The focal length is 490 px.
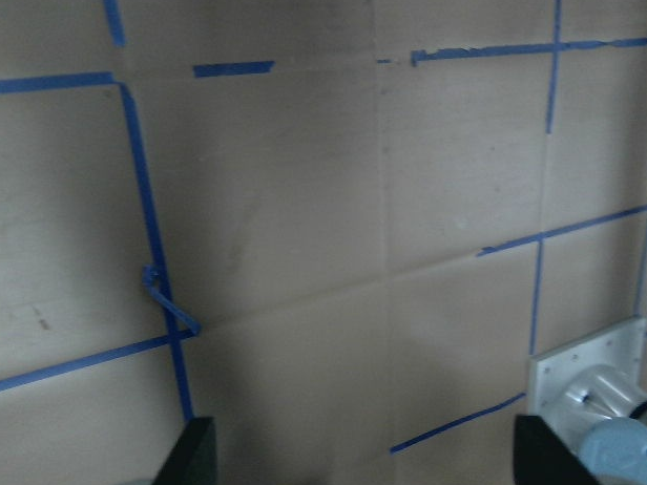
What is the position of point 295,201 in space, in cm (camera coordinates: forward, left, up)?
(48.7, 2.8, 4.2)

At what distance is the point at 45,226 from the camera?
0.399m

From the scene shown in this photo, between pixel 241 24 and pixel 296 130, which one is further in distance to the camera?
pixel 296 130

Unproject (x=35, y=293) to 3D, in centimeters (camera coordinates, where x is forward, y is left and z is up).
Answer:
(40.8, 24.0, -4.3)

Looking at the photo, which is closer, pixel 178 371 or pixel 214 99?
pixel 214 99

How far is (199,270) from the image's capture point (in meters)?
0.463

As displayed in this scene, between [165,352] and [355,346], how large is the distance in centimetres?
21.4

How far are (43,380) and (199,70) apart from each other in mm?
302

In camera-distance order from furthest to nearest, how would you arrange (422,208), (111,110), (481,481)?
(481,481)
(422,208)
(111,110)

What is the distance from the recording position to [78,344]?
433 mm

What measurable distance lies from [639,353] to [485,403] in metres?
0.336

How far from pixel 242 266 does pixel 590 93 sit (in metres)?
0.503

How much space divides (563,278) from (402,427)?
0.317 metres

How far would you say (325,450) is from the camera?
0.587m

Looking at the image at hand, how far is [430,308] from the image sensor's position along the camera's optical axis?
60.2 centimetres

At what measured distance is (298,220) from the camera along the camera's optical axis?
495 millimetres

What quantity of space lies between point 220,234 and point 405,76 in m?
0.251

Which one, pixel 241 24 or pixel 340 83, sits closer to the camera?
pixel 241 24

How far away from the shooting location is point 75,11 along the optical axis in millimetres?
370

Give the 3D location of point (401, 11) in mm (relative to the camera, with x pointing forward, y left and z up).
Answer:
(484, -78, 231)

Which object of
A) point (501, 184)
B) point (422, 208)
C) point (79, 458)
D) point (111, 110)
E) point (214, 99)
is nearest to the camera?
point (111, 110)

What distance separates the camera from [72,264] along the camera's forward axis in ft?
1.361

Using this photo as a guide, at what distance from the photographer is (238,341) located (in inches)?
19.69
